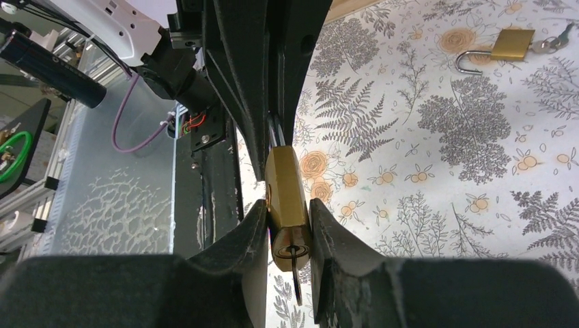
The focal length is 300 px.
the rectangular brass padlock at pixel (513, 40) offset left or right (mm; count left as positive): -244
end effector to the rectangular brass padlock at pixel (513, 40) axial (mm): 232
